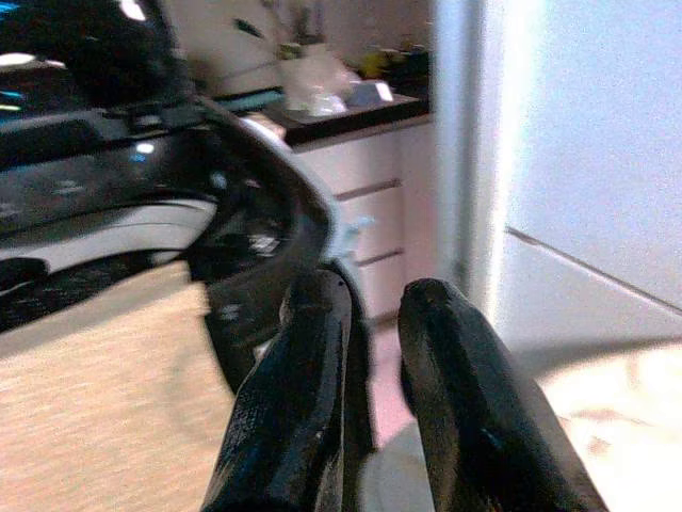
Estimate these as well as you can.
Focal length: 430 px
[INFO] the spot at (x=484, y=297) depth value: 31 cm.
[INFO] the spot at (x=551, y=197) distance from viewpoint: 25 cm.
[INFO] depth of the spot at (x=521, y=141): 25 cm.
